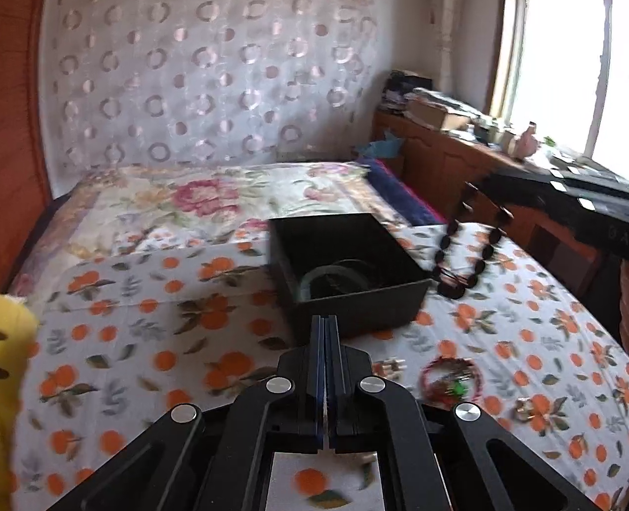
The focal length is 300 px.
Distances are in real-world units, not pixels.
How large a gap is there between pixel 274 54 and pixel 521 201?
205.4 centimetres

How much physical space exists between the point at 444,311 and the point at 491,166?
4.495ft

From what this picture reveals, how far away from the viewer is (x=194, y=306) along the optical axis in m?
0.280

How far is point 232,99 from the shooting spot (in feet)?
5.835

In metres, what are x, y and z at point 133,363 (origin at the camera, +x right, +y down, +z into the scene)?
(-0.155, 0.093, 0.215)

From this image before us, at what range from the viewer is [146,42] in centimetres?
133.2

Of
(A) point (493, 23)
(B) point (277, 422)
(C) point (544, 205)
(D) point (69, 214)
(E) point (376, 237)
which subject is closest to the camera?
(B) point (277, 422)

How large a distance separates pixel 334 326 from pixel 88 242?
2.923 ft

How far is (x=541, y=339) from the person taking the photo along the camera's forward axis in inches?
10.68

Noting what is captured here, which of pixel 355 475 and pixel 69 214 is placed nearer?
pixel 355 475

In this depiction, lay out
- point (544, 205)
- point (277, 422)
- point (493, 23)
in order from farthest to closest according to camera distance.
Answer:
point (493, 23) > point (544, 205) > point (277, 422)

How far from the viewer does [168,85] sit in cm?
156.4

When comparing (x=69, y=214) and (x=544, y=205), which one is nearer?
(x=544, y=205)

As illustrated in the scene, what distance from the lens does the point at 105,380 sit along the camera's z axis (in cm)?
19.4

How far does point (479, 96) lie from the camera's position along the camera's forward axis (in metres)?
1.658

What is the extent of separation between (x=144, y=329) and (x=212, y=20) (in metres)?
1.994

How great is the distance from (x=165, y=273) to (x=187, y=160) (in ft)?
6.130

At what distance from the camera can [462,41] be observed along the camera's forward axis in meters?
1.605

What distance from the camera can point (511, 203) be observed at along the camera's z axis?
5.87 inches

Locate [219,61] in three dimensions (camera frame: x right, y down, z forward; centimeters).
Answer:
(-62.3, -124.1, 159.6)

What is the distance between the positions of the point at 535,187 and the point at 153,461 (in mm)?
200

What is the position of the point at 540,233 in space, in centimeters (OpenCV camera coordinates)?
(110.3, -10.0, 118.1)

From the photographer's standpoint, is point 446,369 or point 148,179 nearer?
point 446,369
